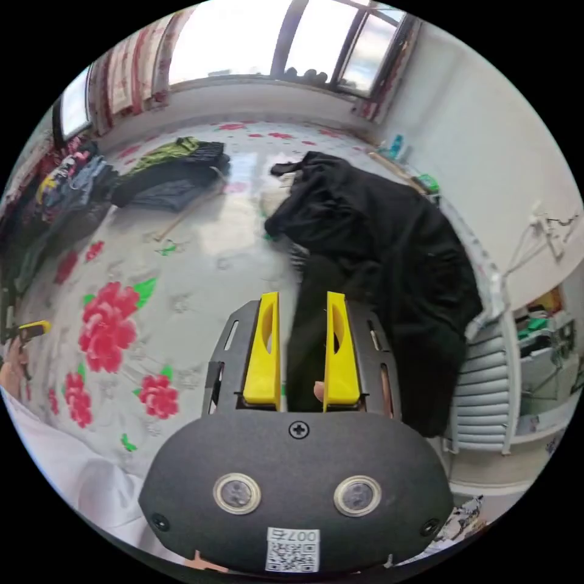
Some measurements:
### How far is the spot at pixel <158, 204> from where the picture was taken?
It's about 13.6 in away.

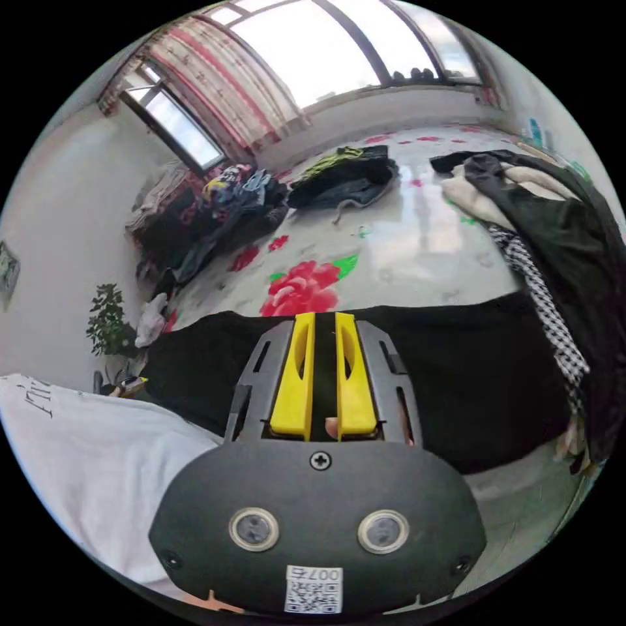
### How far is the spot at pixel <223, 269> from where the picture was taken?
It's about 25.9 in away.

